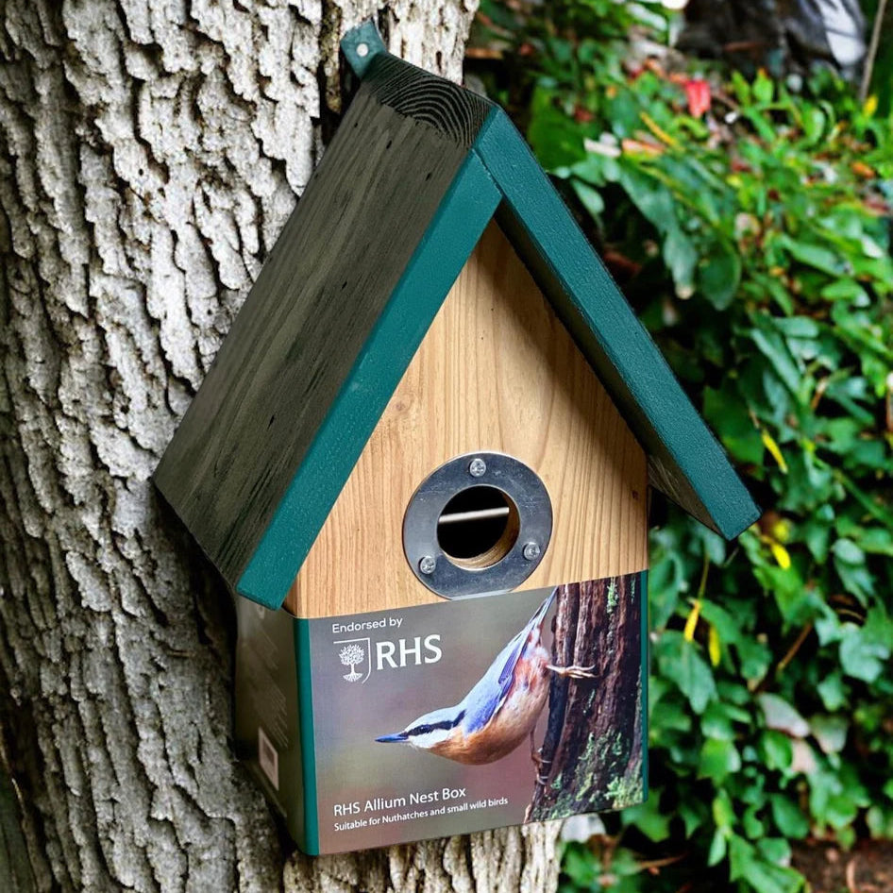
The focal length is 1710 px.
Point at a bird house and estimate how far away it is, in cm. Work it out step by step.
Location: (438, 483)
Edge pixels: (427, 75), (444, 834)
Span in the image = sqrt((444 - 427)^2 + (834 - 75)^2) = 759 px
Real span ≈ 29.9 cm
Distance = focal length * real span / span in the image = 1710 * 29.9 / 759 = 67.4 cm
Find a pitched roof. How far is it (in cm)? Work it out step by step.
Location: (381, 321)
Edge pixels: (160, 486), (565, 212)
Span in the image = sqrt((565 - 160)^2 + (486 - 212)^2) = 489 px
Real span ≈ 18.6 cm
Distance = focal length * real span / span in the image = 1710 * 18.6 / 489 = 65.0 cm
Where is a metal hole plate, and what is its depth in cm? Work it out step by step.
Location: (435, 505)
Edge pixels: (412, 571), (539, 479)
Span in the image = sqrt((539 - 412)^2 + (571 - 479)^2) = 157 px
Real span ≈ 6.2 cm
Distance = focal length * real span / span in the image = 1710 * 6.2 / 157 = 67.5 cm
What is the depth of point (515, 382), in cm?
67.2
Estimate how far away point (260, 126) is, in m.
0.741
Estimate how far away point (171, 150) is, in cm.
73.2
